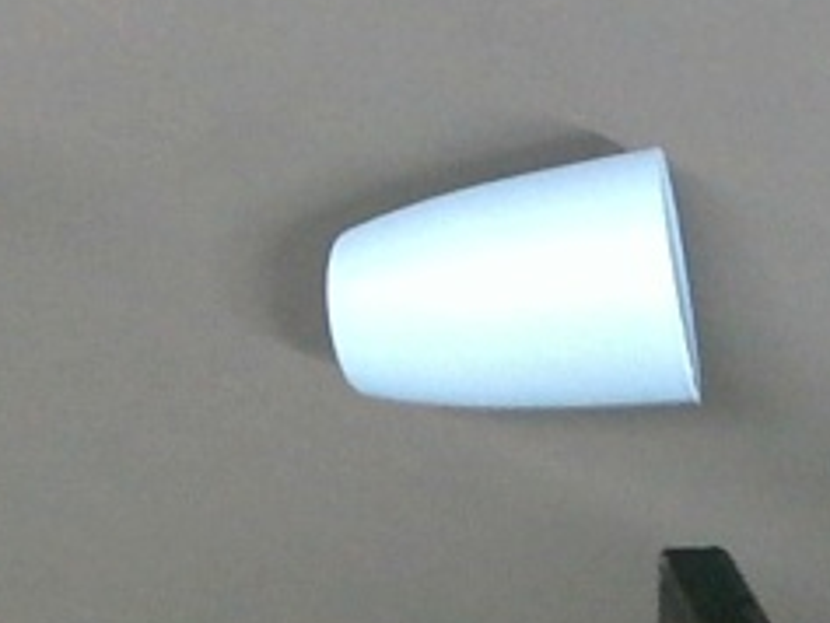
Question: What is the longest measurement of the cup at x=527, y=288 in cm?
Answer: 10.7 centimeters

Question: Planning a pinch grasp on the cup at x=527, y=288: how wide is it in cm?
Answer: 6.9 centimeters

